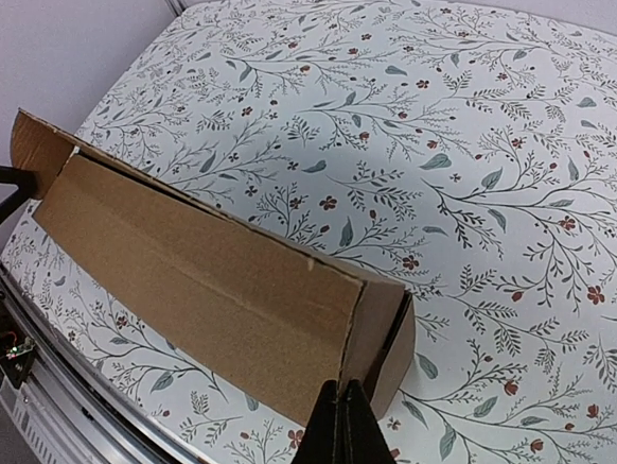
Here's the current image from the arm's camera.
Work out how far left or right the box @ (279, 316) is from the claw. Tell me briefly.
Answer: About 2.3 centimeters left.
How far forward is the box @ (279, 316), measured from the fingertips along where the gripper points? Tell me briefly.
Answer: Approx. 4.1 centimeters.
